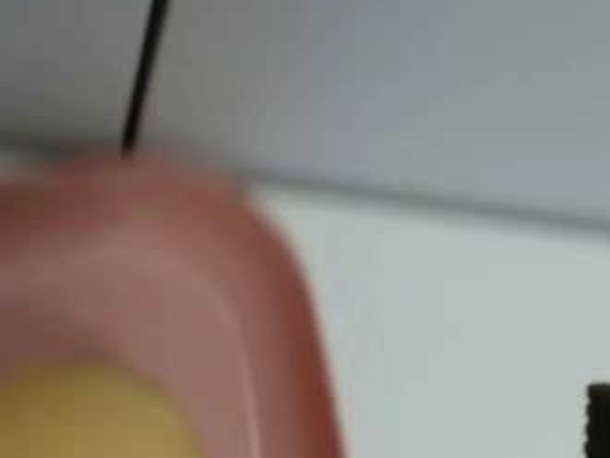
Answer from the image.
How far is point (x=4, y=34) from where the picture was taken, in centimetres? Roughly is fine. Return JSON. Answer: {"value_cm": 32}
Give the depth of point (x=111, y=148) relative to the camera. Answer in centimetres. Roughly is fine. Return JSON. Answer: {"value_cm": 38}
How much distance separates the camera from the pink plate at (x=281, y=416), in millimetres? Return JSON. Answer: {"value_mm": 352}
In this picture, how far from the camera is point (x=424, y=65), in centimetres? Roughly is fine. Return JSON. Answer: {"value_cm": 33}
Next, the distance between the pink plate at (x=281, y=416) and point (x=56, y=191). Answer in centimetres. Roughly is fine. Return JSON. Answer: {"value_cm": 10}
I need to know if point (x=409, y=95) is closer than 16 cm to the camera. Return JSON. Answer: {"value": false}
